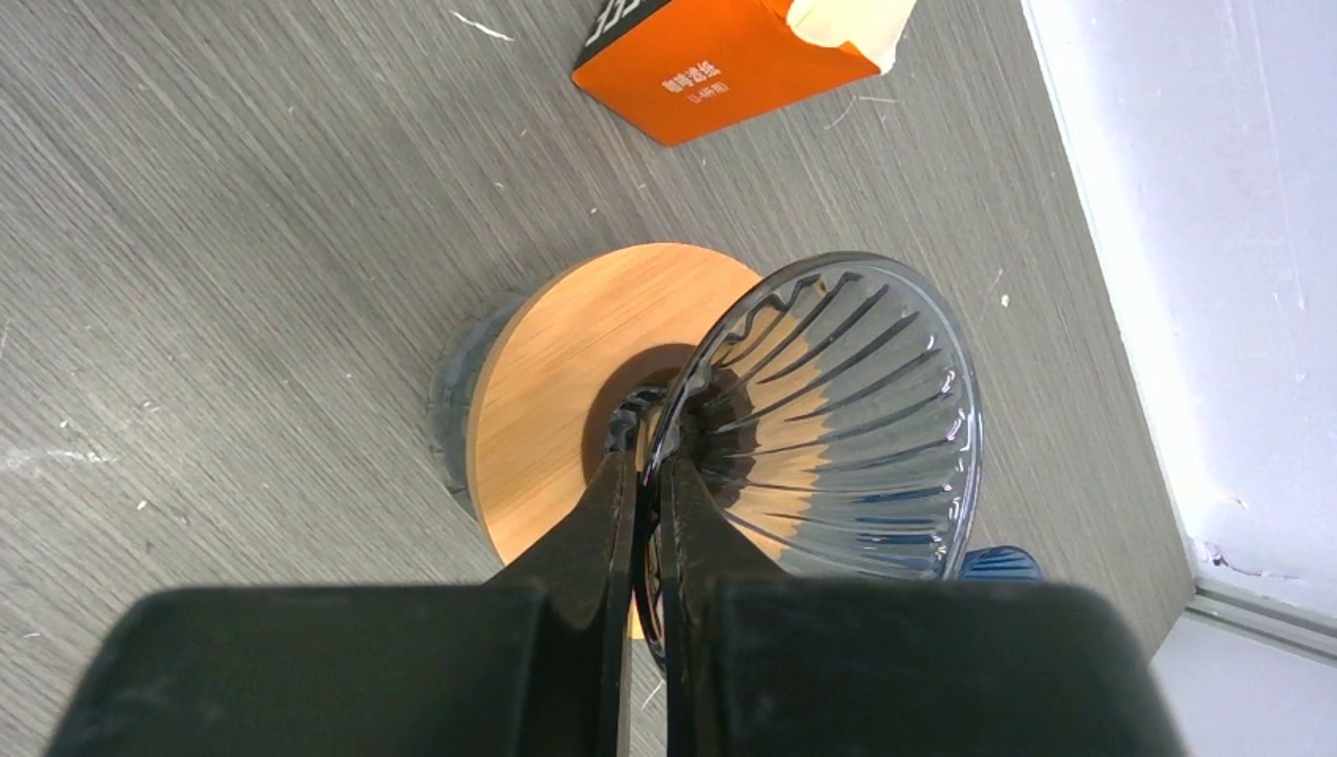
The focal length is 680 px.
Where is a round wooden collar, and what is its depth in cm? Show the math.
Location: (544, 402)
Edges: (472, 500), (678, 243)
Span in pixels = sqrt((678 - 472)^2 + (500 - 243)^2) = 329 px
Real span: about 9.3 cm
Depth = focal length * real span / span in pixels = 680 * 9.3 / 329 = 19.2 cm
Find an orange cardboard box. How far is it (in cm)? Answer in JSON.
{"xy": [710, 55], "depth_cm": 22.5}
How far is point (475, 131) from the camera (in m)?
0.272
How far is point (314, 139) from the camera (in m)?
0.245
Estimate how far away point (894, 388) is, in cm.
17.1
